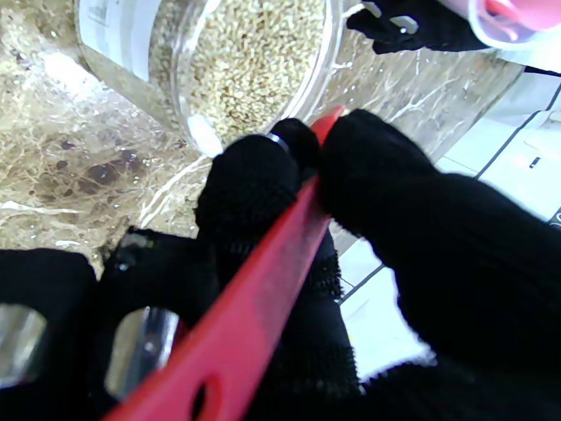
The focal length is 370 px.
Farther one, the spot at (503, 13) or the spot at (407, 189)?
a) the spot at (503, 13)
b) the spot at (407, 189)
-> a) the spot at (503, 13)
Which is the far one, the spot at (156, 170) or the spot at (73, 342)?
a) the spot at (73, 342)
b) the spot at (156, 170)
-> b) the spot at (156, 170)
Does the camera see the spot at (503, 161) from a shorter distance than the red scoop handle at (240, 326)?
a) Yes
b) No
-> b) No
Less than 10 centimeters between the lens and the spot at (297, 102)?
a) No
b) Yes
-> a) No
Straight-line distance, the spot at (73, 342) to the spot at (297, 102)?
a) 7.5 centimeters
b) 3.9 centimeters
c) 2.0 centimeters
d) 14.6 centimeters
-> d) 14.6 centimeters
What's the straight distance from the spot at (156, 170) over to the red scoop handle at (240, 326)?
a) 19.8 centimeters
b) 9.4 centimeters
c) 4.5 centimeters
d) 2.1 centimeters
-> a) 19.8 centimeters
